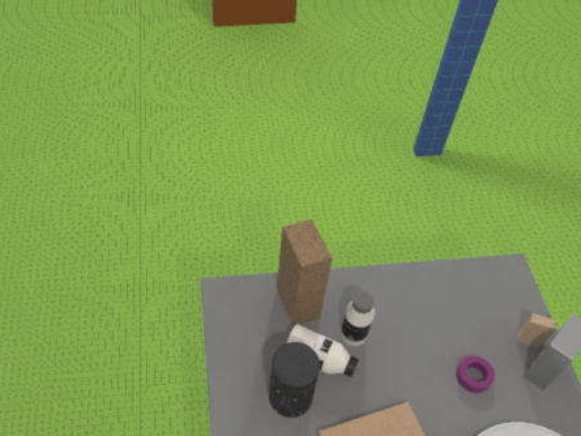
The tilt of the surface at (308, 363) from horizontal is 0 degrees.
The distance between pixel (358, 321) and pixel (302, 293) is 3.7in.
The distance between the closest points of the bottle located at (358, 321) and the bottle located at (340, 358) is 0.9in.
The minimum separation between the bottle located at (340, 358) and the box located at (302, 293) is 0.6in.
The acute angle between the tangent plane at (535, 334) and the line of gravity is 0 degrees.
